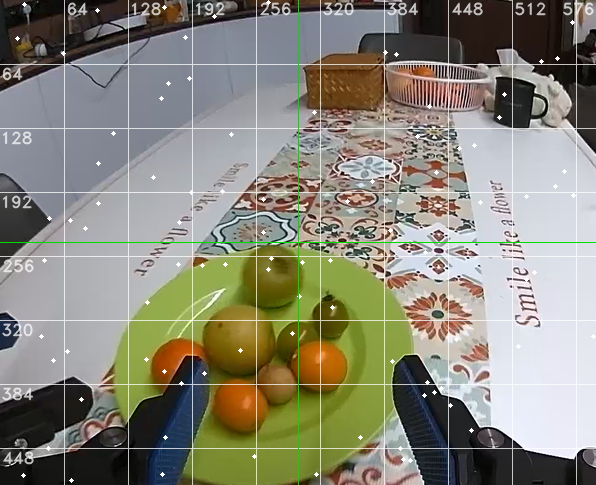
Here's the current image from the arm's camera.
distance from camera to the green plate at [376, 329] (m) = 0.27
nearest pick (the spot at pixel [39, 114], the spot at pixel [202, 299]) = spot at pixel [202, 299]
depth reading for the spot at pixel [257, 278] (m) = 0.29
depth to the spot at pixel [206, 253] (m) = 0.40
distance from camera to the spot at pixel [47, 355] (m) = 0.29
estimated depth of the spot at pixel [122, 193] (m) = 0.55
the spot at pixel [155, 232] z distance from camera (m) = 0.44
